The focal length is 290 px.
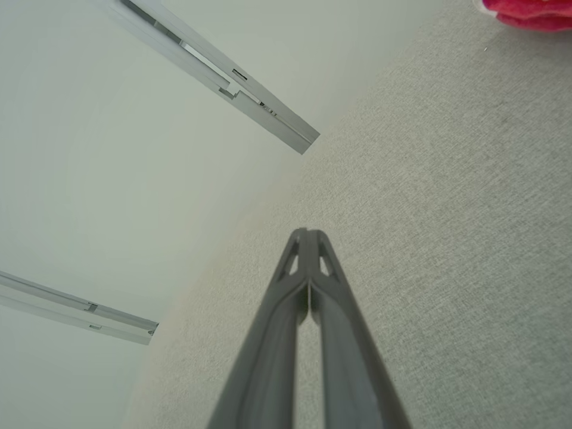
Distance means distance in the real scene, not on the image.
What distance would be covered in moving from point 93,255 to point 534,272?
1132 mm

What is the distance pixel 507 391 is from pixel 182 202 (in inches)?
33.26

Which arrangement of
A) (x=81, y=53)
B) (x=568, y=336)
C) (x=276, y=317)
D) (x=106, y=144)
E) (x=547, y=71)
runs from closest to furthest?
(x=276, y=317)
(x=568, y=336)
(x=547, y=71)
(x=81, y=53)
(x=106, y=144)

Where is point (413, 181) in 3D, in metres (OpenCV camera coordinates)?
(0.099, -0.026, 0.223)

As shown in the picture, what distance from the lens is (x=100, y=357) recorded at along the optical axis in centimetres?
102.6

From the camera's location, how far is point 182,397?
1.209 feet

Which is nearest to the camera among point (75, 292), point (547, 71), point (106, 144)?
point (547, 71)

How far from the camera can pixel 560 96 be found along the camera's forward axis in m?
0.16

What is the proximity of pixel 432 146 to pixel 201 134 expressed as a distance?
0.62 metres

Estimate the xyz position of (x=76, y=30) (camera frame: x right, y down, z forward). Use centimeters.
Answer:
(-40.6, -35.7, 56.2)

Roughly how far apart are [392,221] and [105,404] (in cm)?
126.6

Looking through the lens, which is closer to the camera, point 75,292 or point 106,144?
point 106,144

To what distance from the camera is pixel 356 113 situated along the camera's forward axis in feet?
1.22

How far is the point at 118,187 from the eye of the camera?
2.664 feet

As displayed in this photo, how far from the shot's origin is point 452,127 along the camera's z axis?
0.713ft

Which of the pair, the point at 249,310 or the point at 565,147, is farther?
the point at 249,310

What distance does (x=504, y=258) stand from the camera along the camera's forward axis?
0.485ft

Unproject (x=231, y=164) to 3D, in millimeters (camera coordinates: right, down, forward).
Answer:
(-146, -135, 789)

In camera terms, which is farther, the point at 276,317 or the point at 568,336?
the point at 568,336

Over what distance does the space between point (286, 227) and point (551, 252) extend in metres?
0.26

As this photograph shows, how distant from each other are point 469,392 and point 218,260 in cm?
42.1

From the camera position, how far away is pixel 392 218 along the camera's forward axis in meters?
0.22

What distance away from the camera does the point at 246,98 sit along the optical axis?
2.246 feet
